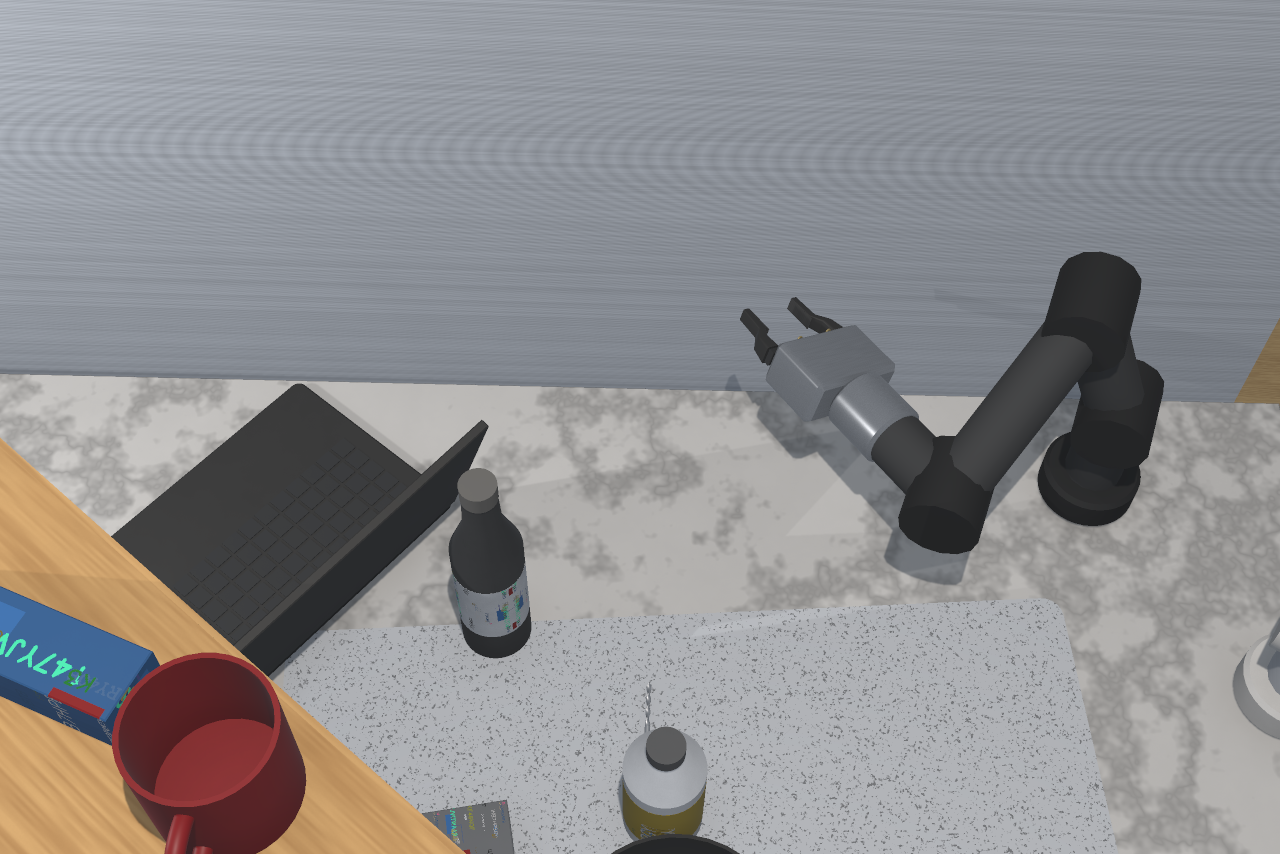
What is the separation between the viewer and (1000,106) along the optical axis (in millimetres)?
1351

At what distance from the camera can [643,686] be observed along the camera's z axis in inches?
53.85

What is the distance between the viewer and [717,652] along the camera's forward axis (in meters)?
1.387

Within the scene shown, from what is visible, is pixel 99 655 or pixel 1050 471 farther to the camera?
pixel 1050 471

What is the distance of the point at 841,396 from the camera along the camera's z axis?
135.7 centimetres

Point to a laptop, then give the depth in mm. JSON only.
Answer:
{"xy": [289, 523], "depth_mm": 1442}

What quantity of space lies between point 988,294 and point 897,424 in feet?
0.934

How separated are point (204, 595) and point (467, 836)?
1.106ft

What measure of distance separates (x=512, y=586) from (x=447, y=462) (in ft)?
0.372

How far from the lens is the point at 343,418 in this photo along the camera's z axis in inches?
59.39

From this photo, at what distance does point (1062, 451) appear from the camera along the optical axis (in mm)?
1467

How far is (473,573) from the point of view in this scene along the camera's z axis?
1.265 m

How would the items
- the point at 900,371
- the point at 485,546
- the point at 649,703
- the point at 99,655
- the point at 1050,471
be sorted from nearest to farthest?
the point at 99,655 → the point at 485,546 → the point at 649,703 → the point at 1050,471 → the point at 900,371

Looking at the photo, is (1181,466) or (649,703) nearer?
(649,703)

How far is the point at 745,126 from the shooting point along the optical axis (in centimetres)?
137.7

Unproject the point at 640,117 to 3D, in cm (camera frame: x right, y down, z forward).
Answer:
(0.0, -26.4, 137.1)

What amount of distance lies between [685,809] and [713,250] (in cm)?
54.3

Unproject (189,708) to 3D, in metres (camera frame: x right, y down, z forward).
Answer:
(-0.235, 0.147, 0.839)
